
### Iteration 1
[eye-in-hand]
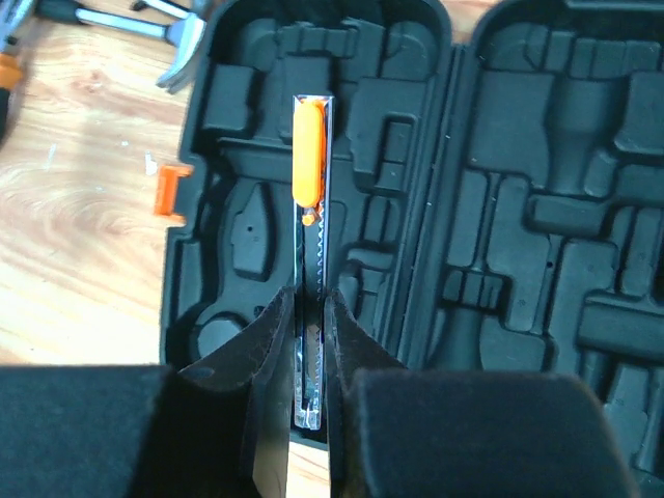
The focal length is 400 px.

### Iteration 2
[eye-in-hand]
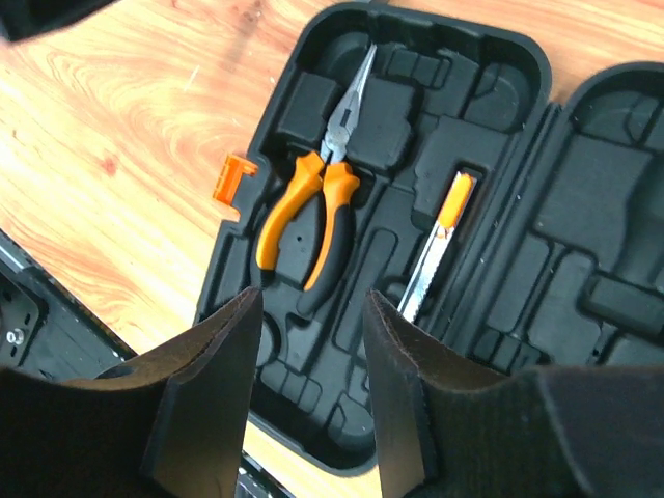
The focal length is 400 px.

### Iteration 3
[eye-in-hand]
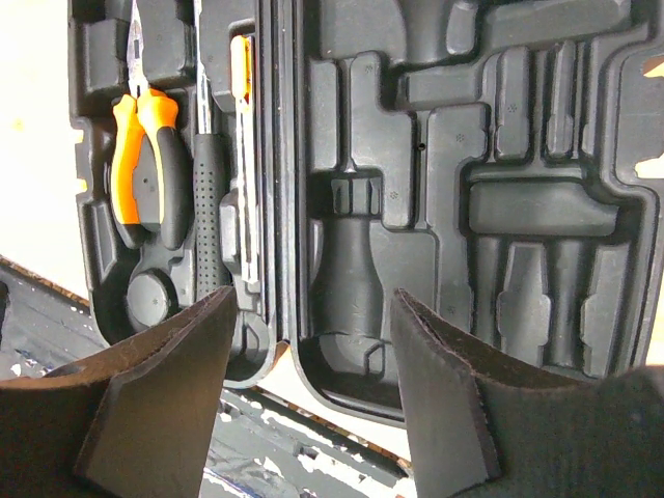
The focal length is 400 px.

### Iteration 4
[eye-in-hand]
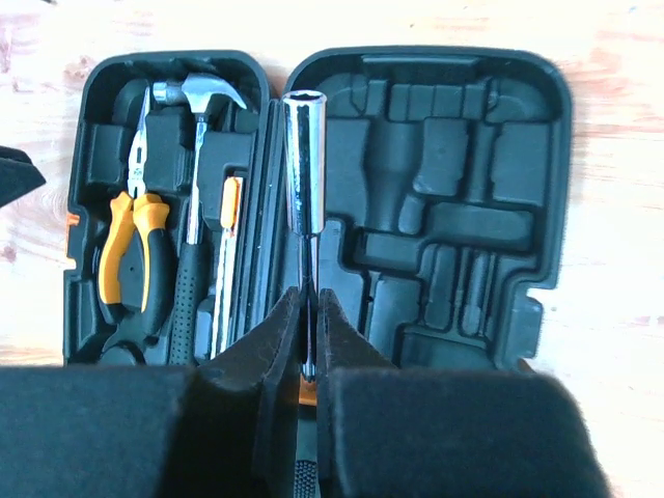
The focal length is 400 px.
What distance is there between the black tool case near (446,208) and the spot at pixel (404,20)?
Somewhere around 112 millimetres.
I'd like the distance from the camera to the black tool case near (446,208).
The black tool case near (446,208) sits about 214 millimetres away.
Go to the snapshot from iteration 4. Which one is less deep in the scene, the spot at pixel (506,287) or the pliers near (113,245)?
The spot at pixel (506,287), I think.
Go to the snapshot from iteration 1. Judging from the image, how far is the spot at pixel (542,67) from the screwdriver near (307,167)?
Roughly 171 millimetres in a straight line.
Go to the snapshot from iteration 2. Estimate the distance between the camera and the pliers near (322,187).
It's about 247 millimetres away.
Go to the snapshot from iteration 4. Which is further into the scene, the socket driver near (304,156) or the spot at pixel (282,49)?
The spot at pixel (282,49) is the more distant one.
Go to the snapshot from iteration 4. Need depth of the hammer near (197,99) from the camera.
The camera is 248 millimetres from the hammer near (197,99).
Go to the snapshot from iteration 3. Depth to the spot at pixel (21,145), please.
Estimated at 327 millimetres.
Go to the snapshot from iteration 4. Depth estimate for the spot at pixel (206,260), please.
Its depth is about 261 millimetres.
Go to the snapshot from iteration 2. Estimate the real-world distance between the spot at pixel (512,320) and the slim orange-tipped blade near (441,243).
I get 52 millimetres.
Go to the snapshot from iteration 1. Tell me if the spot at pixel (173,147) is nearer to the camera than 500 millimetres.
Yes
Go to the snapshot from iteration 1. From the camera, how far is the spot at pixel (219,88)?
Estimated at 240 millimetres.
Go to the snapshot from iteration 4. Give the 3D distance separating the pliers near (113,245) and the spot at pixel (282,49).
Close to 172 millimetres.
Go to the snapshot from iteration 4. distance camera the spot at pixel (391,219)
221 millimetres or so.
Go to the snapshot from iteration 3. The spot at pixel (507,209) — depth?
Close to 169 millimetres.
